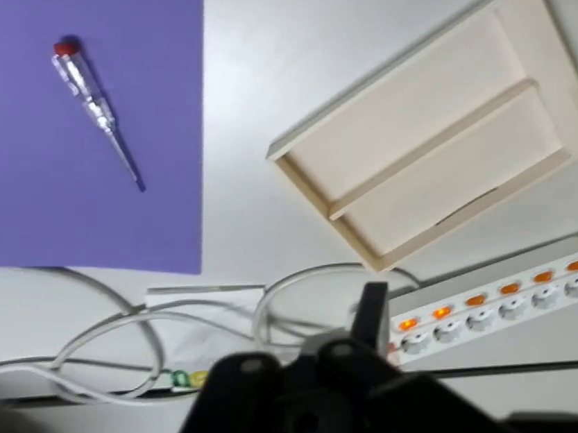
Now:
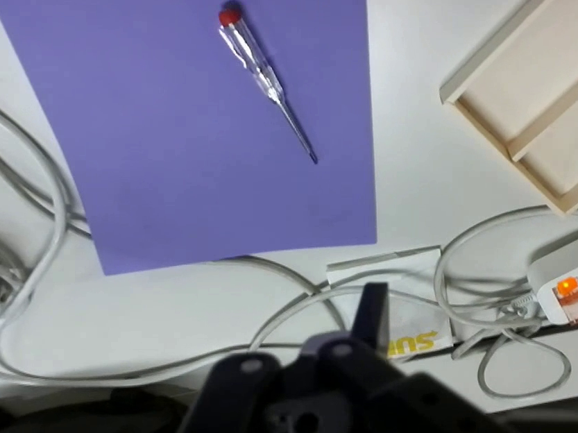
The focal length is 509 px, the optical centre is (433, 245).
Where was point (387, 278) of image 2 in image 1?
[207, 309]
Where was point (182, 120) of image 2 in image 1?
[6, 129]
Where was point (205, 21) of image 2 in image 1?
[41, 47]
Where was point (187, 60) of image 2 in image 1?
[18, 77]
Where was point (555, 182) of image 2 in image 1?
[375, 244]
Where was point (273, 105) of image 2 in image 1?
[101, 132]
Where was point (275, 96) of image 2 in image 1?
[104, 125]
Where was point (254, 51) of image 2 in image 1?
[88, 82]
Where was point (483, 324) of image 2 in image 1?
hidden
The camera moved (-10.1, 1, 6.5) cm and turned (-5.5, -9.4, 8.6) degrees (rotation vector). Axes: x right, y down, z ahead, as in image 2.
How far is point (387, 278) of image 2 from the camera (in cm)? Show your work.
In image 1: (207, 309)
Lens distortion: small
Without the rotation = (207, 309) rotated by (5.5, 9.4, -8.6) degrees = (310, 283)
Disparity in x = 310 - 387 = -77 px
Pixels from centre = 310 - 433 = -123 px
Depth = (focal length * move right - pixels from centre * move ahead) / disparity = (509 * (-10.1) - (-123) * 6.5) / (-77) = (-5140.9 - (-799.5)) / (-77) = -4341.4 / (-77) = 56.4 cm
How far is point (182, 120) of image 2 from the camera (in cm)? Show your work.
In image 1: (6, 129)
Lens distortion: small
Without the rotation = (6, 129) rotated by (5.5, 9.4, -8.6) degrees = (111, 147)
Disparity in x = 111 - 182 = -71 px
Pixels from centre = 111 - 433 = -322 px
Depth = (focal length * move right - pixels from centre * move ahead) / disparity = (509 * (-10.1) - (-322) * 6.5) / (-71) = (-5140.9 - (-2093)) / (-71) = -3047.9 / (-71) = 42.9 cm
